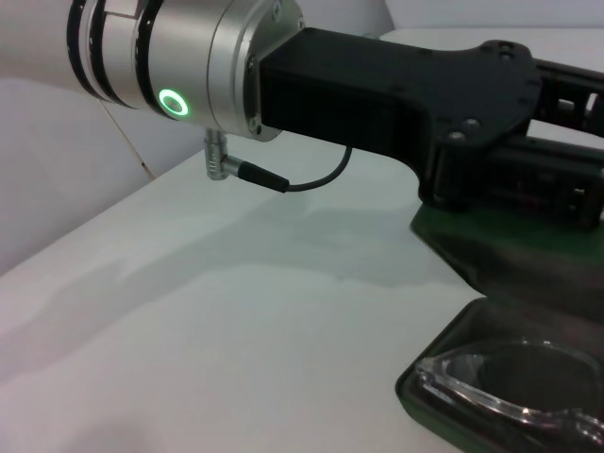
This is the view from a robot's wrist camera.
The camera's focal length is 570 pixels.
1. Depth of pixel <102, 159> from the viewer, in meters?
About 0.641 meters
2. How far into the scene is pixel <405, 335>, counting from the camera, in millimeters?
About 291 millimeters
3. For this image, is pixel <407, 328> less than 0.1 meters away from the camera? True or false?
False
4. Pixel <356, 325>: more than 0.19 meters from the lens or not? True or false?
True
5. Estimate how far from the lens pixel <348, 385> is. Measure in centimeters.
About 27.9 centimeters
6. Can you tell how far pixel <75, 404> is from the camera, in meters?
About 0.368 meters
